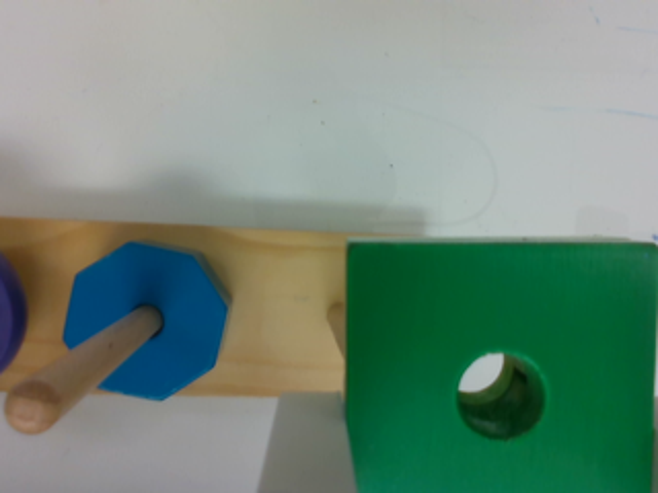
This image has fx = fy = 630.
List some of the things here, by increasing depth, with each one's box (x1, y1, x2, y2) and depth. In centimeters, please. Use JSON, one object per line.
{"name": "purple round block", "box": [0, 255, 27, 372], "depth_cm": 28.1}
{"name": "blue octagonal block", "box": [64, 242, 228, 401], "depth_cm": 28.8}
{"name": "wooden peg board", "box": [0, 218, 348, 396], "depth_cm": 32.1}

